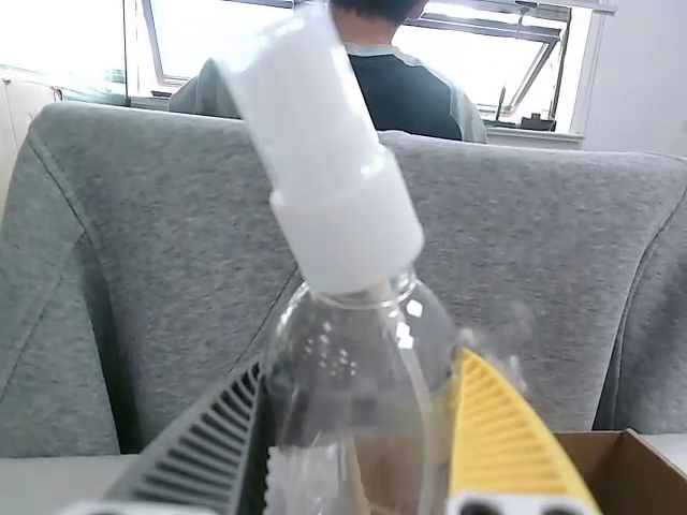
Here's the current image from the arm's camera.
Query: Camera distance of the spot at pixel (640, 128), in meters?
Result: Roughly 2.290 meters
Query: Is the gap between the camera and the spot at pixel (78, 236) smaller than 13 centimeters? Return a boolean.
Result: False
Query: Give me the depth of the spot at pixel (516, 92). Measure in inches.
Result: Roughly 94.8 inches
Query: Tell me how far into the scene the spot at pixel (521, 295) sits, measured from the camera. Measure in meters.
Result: Roughly 0.311 meters
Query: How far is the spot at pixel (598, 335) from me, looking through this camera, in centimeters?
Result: Roughly 32.6 centimeters
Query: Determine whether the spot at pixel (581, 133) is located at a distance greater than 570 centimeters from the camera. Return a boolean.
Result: False
